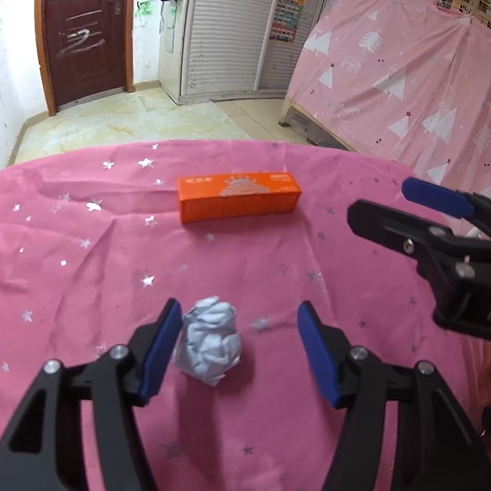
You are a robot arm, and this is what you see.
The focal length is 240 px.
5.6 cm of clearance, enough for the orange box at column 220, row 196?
yep
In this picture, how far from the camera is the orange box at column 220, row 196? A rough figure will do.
Depth: 0.16 m.
